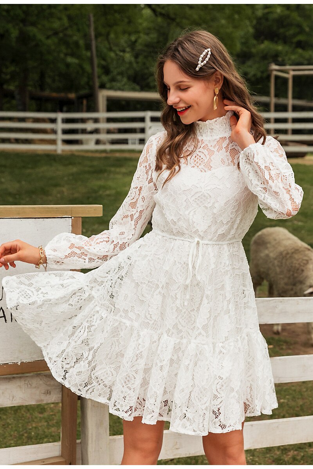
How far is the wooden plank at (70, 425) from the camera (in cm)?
246.1
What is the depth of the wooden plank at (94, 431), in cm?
247.9
